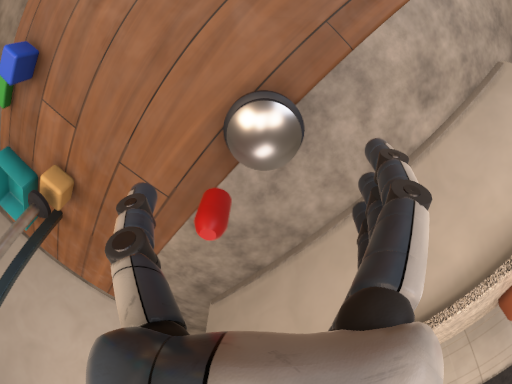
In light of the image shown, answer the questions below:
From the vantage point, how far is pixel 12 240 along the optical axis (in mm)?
187

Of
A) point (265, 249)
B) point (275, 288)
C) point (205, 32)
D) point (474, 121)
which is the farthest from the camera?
point (265, 249)

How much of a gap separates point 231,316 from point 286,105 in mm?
1886

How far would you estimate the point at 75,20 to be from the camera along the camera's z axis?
0.569 ft

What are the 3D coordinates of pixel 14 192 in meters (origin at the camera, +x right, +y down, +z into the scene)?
(-0.637, 0.001, 0.341)

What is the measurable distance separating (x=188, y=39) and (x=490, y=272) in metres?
1.150

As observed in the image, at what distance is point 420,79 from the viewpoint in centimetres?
90.8

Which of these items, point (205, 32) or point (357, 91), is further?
point (357, 91)

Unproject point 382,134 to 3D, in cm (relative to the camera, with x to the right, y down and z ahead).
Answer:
(72.6, -33.0, 111.6)

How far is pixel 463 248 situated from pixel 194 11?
3.814 ft

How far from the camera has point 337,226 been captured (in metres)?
1.417

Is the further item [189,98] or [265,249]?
[265,249]

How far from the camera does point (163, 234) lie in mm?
387

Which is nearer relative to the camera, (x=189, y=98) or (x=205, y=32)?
(x=205, y=32)

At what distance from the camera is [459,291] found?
570mm

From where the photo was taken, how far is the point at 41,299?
159.7 centimetres

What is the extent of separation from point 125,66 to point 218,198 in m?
0.215

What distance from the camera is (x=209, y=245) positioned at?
163.1 cm

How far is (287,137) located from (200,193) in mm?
164

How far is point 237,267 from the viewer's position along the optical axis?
1.774m

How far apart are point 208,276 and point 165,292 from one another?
1971 mm

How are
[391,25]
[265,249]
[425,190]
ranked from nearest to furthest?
[425,190] → [391,25] → [265,249]

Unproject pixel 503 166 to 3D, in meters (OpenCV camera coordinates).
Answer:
(1.196, -0.123, 0.594)
